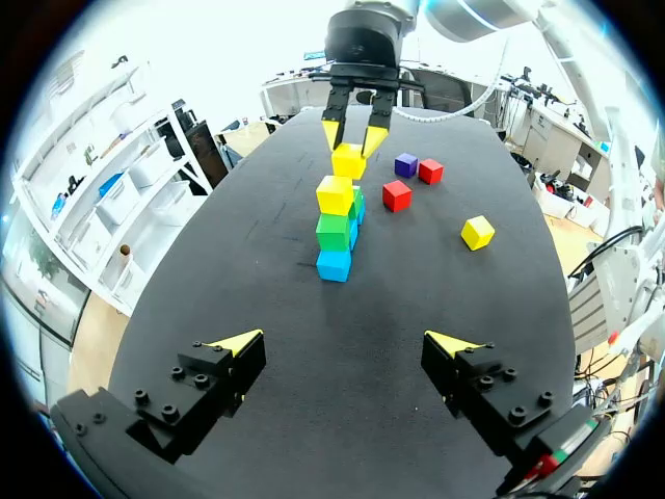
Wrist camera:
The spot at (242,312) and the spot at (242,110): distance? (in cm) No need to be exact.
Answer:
Around 284 cm
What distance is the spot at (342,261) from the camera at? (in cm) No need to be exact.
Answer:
Around 23 cm
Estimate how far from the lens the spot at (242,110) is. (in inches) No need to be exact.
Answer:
Around 82 in
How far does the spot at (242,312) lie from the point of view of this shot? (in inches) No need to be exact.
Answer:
Around 10 in
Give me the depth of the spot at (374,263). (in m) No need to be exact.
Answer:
Around 0.26 m
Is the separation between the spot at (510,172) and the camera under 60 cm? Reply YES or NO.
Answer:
YES
